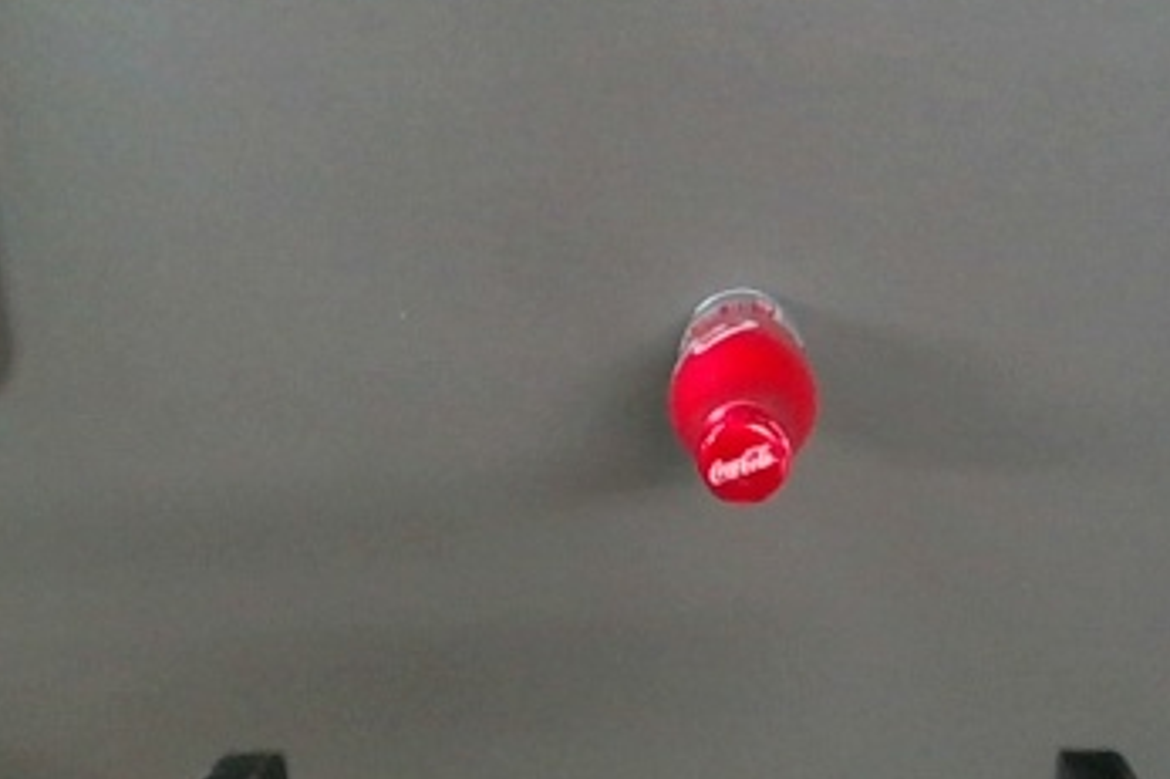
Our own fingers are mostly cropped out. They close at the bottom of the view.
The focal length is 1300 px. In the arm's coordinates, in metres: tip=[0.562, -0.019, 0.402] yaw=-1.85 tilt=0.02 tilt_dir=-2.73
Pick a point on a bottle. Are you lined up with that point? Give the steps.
Bottle: pixel (743, 402)
Going straight down, the gripper lands at: (703, 368)
Gap right in the image ≈ 0.013 m
Gap up in the image ≈ -0.006 m
Image right, in the arm's axes = (cos(yaw), sin(yaw)) = (cos(-1.85), sin(-1.85)) = (-0.276, -0.961)
Image up, in the arm's axes = (-sin(yaw), cos(yaw)) = (0.961, -0.276)
Move = gap right * image right + gap up * image up = 0.013 * (-0.276, -0.961) + (-0.006) * (0.961, -0.276) = (-0.009, -0.011) m
Goal = tip + move = (0.562, -0.019) + (-0.009, -0.011) = (0.553, -0.030) m
Distance to move = sqrt((-0.009)^2 + (-0.011)^2) = 0.014 m
Lined up (within 0.02 m)? 0.014 < 0.02, so yes
